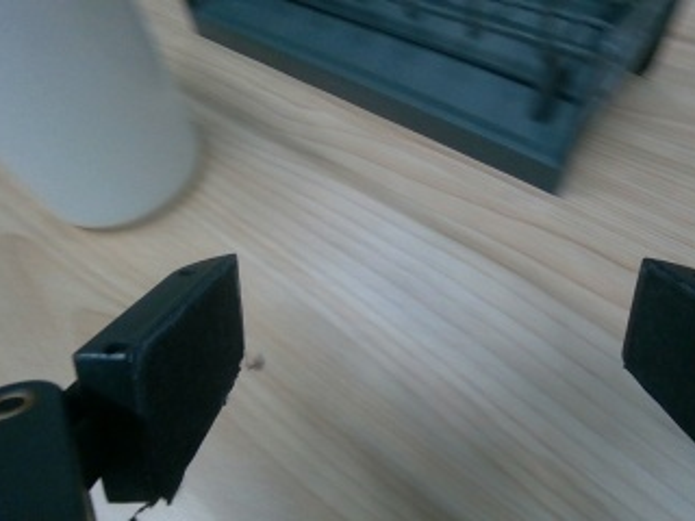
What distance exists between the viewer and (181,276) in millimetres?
85

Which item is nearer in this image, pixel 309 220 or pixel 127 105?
pixel 127 105

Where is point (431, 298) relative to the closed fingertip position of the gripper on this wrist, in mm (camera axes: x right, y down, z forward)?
(10, 6, 47)

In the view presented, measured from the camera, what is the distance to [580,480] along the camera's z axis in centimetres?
11.9

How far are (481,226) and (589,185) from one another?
0.157 ft

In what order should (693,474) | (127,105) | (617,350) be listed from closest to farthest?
(693,474), (617,350), (127,105)

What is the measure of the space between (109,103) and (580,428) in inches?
6.85

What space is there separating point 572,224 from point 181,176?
15.1 cm

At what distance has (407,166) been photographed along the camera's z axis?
19.7 cm

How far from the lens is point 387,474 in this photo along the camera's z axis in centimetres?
12.8

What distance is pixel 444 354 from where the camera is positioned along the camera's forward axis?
0.479 ft

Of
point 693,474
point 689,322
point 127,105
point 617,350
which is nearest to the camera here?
point 689,322

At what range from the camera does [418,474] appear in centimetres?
12.7

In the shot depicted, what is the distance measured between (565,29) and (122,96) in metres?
0.15

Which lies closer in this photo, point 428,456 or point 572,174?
point 428,456

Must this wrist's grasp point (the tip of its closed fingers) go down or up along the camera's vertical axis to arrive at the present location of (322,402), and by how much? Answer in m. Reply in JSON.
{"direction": "down", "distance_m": 0.036}

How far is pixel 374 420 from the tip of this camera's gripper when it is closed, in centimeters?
4.9

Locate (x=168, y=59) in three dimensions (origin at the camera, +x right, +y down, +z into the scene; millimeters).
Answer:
(-101, -114, 275)

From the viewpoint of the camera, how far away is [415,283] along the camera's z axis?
6.41 inches

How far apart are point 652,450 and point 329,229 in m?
0.13

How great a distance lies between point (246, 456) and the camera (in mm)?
137

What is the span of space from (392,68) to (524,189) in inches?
3.20

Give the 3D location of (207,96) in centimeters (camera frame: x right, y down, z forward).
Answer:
(-7.1, -8.4, 24.8)

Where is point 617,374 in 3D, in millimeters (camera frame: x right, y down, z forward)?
(80, 34, 134)

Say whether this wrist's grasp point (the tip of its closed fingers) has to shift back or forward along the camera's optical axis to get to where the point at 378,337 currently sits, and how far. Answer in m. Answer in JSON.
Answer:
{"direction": "forward", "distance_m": 0.042}

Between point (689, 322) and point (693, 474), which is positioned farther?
point (693, 474)

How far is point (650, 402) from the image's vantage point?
127 mm
